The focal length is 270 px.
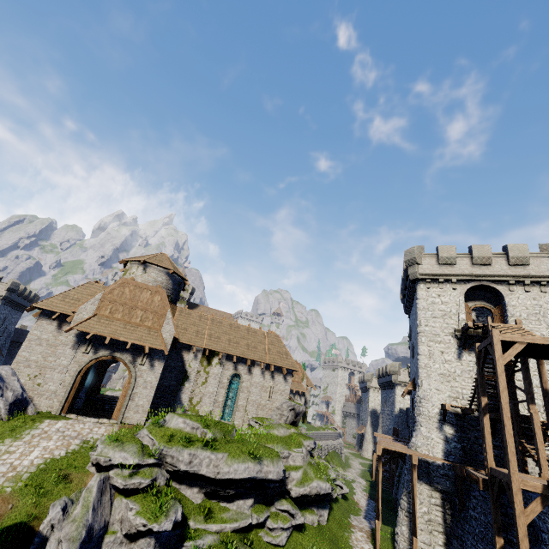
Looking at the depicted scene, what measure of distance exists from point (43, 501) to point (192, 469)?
5.57m

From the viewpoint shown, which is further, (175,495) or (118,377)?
(118,377)

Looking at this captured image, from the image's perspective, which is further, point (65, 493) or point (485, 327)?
point (485, 327)

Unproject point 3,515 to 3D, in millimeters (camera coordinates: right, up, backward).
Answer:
(-9413, -8398, -9547)

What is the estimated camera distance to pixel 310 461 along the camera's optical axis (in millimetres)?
19594

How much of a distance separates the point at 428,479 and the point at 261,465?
484 inches

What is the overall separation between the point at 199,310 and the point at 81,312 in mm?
50193

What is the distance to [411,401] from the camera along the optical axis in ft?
92.0

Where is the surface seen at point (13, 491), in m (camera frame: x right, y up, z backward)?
(-9.82, -8.14, -10.32)

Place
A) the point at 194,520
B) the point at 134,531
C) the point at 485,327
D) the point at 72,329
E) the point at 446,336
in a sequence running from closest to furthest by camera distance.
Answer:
1. the point at 134,531
2. the point at 194,520
3. the point at 72,329
4. the point at 485,327
5. the point at 446,336

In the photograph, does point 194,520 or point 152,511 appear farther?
point 194,520

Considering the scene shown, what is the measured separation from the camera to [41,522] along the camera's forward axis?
33.0 ft

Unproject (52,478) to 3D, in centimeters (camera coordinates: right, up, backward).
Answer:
(-918, -843, -1136)

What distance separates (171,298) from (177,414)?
39.4 feet

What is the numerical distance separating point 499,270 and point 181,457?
26.9m

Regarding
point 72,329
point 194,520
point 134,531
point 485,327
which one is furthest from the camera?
point 485,327

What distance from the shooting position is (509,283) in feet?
73.8

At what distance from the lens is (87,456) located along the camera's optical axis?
42.9ft

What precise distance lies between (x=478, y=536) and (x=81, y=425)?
71.7 ft

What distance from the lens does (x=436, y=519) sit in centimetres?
1747

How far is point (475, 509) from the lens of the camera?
589 inches

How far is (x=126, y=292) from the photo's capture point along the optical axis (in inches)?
785

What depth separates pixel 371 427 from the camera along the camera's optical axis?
60469 millimetres
